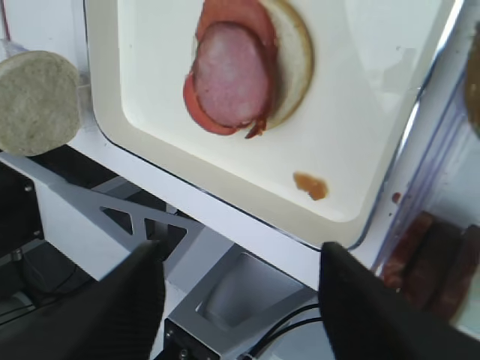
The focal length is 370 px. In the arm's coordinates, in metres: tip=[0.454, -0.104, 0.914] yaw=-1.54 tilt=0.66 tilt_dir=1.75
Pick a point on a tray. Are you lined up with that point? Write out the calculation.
Tray: at (340, 139)
Going straight down, the gripper lands at: (381, 143)
Error right in the image ≈ -0.024 m
Error up in the image ≈ -0.002 m
Image right, in the arm's axes = (cos(yaw), sin(yaw)) = (cos(-1.54), sin(-1.54)) = (0.031, -1.000)
Image up, in the arm's axes = (-sin(yaw), cos(yaw)) = (1.000, 0.031)
Move = error right · image right + error up · image up = -0.024 · (0.031, -1.000) + (-0.002) · (1.000, 0.031) = (-0.003, 0.024) m
New position = tip + move = (0.454, -0.104) + (-0.003, 0.024) = (0.451, -0.080) m
Distance to move = √((-0.003)² + 0.024²) = 0.024 m
Lined up (within 0.02 m)? 0.024 ≥ 0.02, so no
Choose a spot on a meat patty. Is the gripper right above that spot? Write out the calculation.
Meat patty: at (232, 78)
Going straight down, the gripper lands at: (381, 143)
Error right in the image ≈ -0.079 m
Error up in the image ≈ 0.034 m
Image right, in the arm's axes = (cos(yaw), sin(yaw)) = (cos(-1.54), sin(-1.54)) = (0.031, -1.000)
Image up, in the arm's axes = (-sin(yaw), cos(yaw)) = (1.000, 0.031)
Move = error right · image right + error up · image up = -0.079 · (0.031, -1.000) + 0.034 · (1.000, 0.031) = (0.032, 0.080) m
New position = tip + move = (0.454, -0.104) + (0.032, 0.080) = (0.486, -0.024) m
Distance to move = √(0.032² + 0.080²) = 0.086 m
Lined up (within 0.02 m)? 0.086 ≥ 0.02, so no
